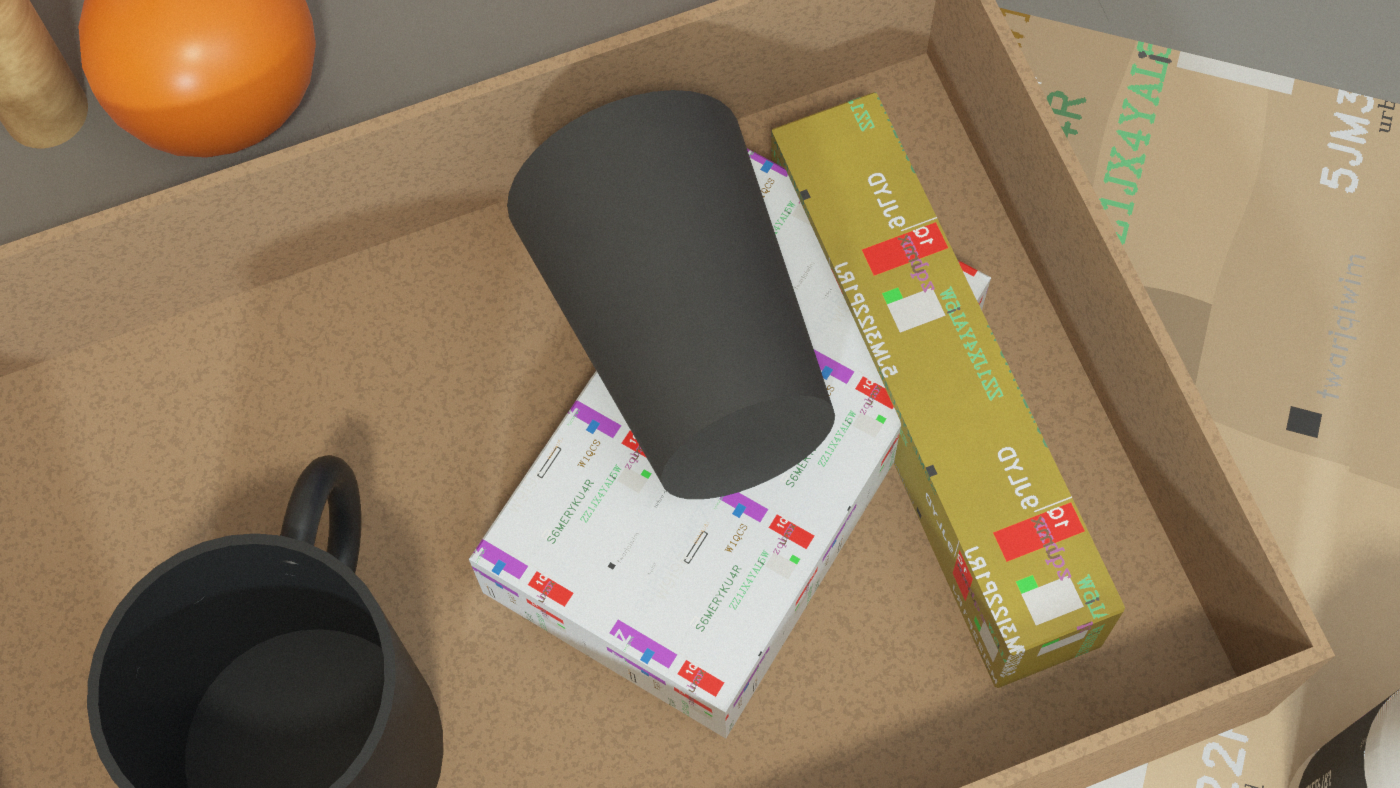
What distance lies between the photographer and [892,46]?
69.4 centimetres

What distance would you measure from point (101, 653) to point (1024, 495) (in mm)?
268

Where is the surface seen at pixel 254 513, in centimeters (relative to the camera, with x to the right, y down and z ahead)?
(-14.5, 3.9, 64.9)

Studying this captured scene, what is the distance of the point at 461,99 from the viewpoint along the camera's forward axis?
622 millimetres

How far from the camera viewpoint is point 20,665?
0.631 m

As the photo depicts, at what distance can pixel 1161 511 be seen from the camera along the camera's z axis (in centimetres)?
63.8

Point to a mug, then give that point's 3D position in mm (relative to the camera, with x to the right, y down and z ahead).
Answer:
(264, 664), at (-136, 85, 626)

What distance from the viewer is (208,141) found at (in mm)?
663

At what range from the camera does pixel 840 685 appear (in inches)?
24.60

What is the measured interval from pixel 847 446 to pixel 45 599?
0.261 m

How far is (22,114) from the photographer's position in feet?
2.234

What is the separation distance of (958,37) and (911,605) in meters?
0.190

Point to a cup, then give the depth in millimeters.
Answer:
(676, 288), 573 millimeters

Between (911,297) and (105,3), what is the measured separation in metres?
0.277

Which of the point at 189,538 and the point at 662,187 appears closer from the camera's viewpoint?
the point at 662,187

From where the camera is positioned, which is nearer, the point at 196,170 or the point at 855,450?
the point at 855,450

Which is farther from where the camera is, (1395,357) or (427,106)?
(1395,357)

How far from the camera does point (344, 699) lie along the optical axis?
622mm

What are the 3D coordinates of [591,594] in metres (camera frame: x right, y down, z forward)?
(-0.032, 0.060, 0.597)
